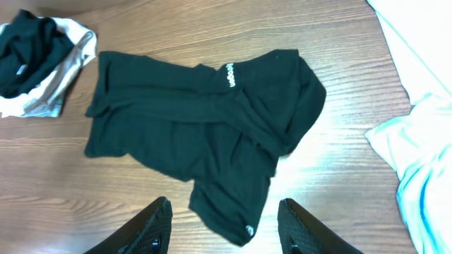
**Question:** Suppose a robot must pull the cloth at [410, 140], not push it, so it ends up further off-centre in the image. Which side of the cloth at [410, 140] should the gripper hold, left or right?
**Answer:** Right

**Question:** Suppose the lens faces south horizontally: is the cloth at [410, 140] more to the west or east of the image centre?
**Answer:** West

